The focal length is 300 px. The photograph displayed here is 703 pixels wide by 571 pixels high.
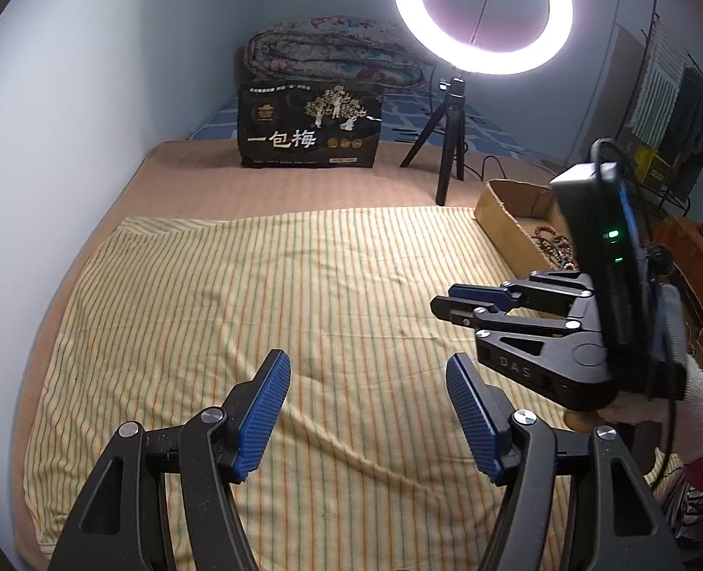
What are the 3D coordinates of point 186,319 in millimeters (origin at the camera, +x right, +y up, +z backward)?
(-160, -33, -261)

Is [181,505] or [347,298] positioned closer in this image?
[181,505]

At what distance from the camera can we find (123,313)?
248 mm

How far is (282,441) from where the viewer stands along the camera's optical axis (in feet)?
0.663

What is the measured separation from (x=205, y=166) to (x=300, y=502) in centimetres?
51.9

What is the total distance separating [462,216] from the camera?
1.394 feet

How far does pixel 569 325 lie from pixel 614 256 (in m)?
0.059

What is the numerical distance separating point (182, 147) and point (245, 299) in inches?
17.20

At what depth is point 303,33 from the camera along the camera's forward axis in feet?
2.609

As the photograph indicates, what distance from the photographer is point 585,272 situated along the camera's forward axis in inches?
3.84

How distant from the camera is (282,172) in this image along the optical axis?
465 millimetres

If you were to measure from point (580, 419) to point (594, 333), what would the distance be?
0.058 meters

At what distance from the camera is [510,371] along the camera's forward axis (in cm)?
13.6

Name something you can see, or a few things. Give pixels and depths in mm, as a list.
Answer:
- folded quilt [335,54]: 886 mm
- black tripod [450,132]: 404 mm
- cloth [267,288]: 295 mm
- black printed bag [308,125]: 439 mm

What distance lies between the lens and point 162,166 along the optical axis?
45.4 cm

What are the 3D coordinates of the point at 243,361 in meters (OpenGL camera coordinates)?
(-0.092, -0.065, -0.240)

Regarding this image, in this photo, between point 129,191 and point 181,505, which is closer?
point 181,505

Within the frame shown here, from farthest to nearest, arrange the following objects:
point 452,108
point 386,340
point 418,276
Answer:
point 452,108, point 418,276, point 386,340
